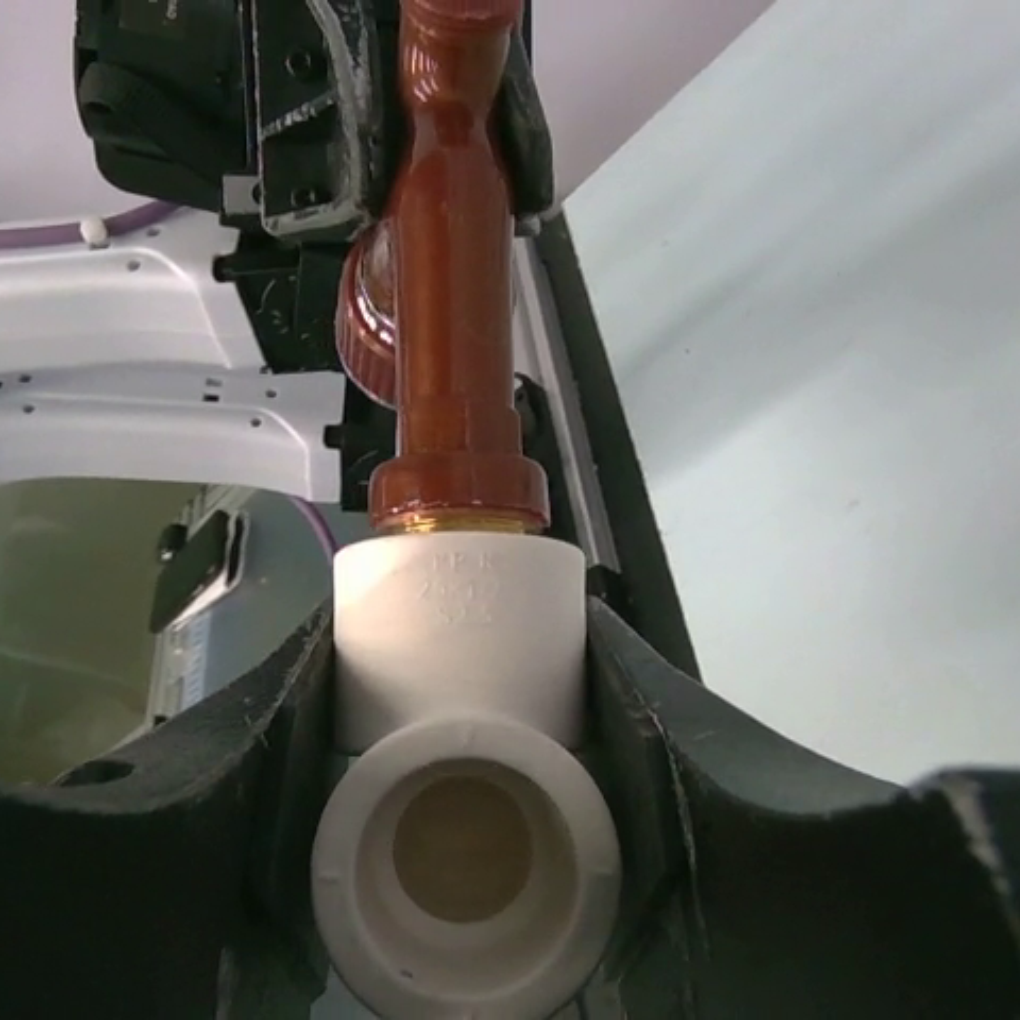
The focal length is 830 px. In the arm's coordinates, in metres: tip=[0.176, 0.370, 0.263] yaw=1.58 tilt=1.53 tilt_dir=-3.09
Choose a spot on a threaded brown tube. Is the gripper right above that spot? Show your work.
Threaded brown tube: at (460, 472)
Spot straight below the gripper: (975, 846)
Offset right in the image ≈ 0.025 m, after correcting for the viewing angle (in raw pixels, the point is left of the landing spot)
Offset up in the image ≈ 0.002 m
Image right, in the arm's axes = (cos(yaw), sin(yaw)) = (cos(1.58), sin(1.58)) = (-0.009, 1.000)
Image up, in the arm's axes = (-sin(yaw), cos(yaw)) = (-1.000, -0.009)
Move = offset right × image right + offset up × image up = 0.025 × (-0.009, 1.000) + 0.002 × (-1.000, -0.009) = (-0.002, 0.025) m
Goal = tip + move = (0.176, 0.370) + (-0.002, 0.025) = (0.174, 0.395) m
Distance to move = √((-0.002)² + 0.025²) = 0.025 m
Lined up (within 0.02 m)? 0.025 ≥ 0.02, so no
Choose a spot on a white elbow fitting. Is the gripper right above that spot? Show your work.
White elbow fitting: at (466, 855)
Spot straight below the gripper: (975, 846)
Offset right in the image ≈ 0.020 m, after correcting for the viewing angle (in raw pixels, the point is left of the landing spot)
Offset up in the image ≈ -0.049 m
Image right, in the arm's axes = (cos(yaw), sin(yaw)) = (cos(1.58), sin(1.58)) = (-0.009, 1.000)
Image up, in the arm's axes = (-sin(yaw), cos(yaw)) = (-1.000, -0.009)
Move = offset right × image right + offset up × image up = 0.020 × (-0.009, 1.000) + (-0.049) × (-1.000, -0.009) = (0.049, 0.020) m
Goal = tip + move = (0.176, 0.370) + (0.049, 0.020) = (0.225, 0.390) m
Distance to move = √(0.049² + 0.020²) = 0.053 m
Lined up (within 0.02 m)? 0.053 ≥ 0.02, so no
